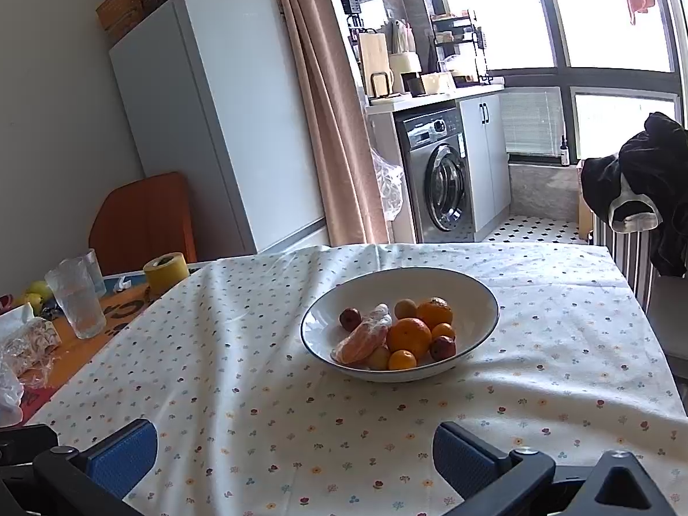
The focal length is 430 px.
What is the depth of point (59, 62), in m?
1.197
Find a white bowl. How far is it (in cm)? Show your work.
Position in the image: (477, 291)
Opposite edges: (300, 337), (499, 312)
Size in pixels = sqrt((499 - 300)^2 + (337 - 312)^2) = 201 px
True size: about 20.7 cm
Distance from the camera = focal length * true size / size in pixels = 430 * 20.7 / 201 = 44.3 cm
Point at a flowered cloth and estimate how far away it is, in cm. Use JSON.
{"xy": [256, 401], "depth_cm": 43.0}
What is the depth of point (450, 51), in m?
2.404
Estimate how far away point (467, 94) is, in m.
1.987
